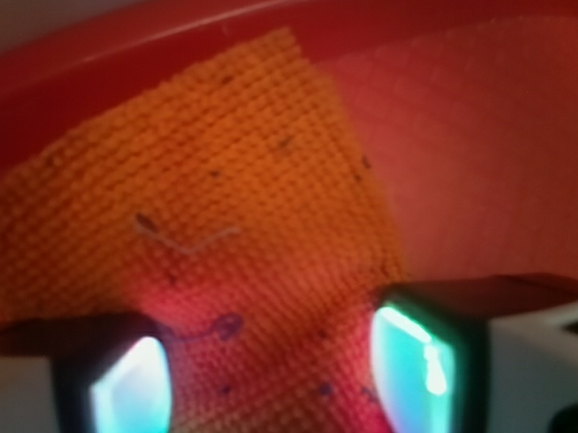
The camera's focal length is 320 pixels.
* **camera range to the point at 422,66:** 0.091 meters
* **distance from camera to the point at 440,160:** 0.091 meters
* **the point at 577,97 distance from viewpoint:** 0.096 meters
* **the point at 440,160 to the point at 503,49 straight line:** 0.043 meters
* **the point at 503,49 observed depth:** 0.095 meters
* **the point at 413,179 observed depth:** 0.090 meters
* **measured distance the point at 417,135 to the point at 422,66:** 0.020 meters
